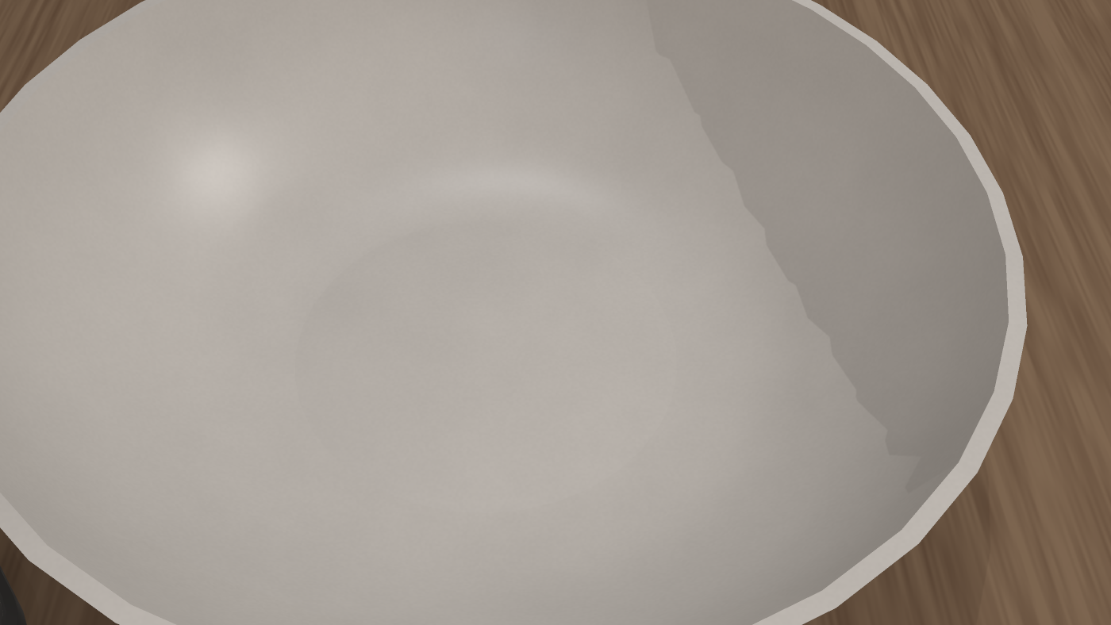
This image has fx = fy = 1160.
Which would the camera see as farther away: the bowl at x=491, y=312 or the point at x=1010, y=621? Reply in plain English.
Between the bowl at x=491, y=312 and the point at x=1010, y=621, the one lying at greater depth is the bowl at x=491, y=312.
Which would the camera see as farther away: the point at x=213, y=56 or the point at x=459, y=485? Reply in plain English.
Between the point at x=213, y=56 and the point at x=459, y=485, the one lying at greater depth is the point at x=213, y=56.
Which would the camera see as farther away: the point at x=306, y=490 or the point at x=441, y=208? Reply in plain English.
Between the point at x=306, y=490 and the point at x=441, y=208, the one lying at greater depth is the point at x=441, y=208.
Check whether the distance from the camera to the point at x=330, y=458 is below 450 millimeters.
yes
The point at x=444, y=359 — depth? No need to be exact. Reply in plain English.
The camera's distance to the point at x=444, y=359 comes out to 242 millimeters.
Any idea how far the bowl at x=491, y=312 is from the point at x=441, y=208? No need to be exact. Reply in plain English.
Taking depth into account, the bowl at x=491, y=312 and the point at x=441, y=208 are 35 millimeters apart.
how far the point at x=1010, y=621 from the point at x=459, y=485
No need to be exact. Reply in plain English.
From the point at x=1010, y=621 to the point at x=459, y=485 it is 104 millimeters.
